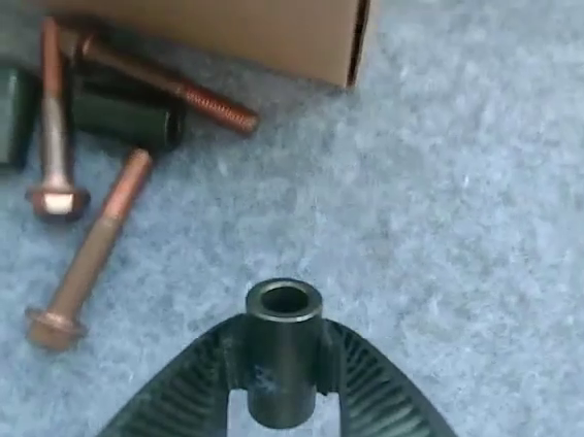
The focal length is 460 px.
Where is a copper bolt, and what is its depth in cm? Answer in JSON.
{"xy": [78, 45], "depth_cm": 17.0}
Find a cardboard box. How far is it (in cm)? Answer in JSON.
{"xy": [307, 38], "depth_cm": 13.8}
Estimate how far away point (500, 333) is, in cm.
16.6
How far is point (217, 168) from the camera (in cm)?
17.6
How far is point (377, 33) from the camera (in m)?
0.171
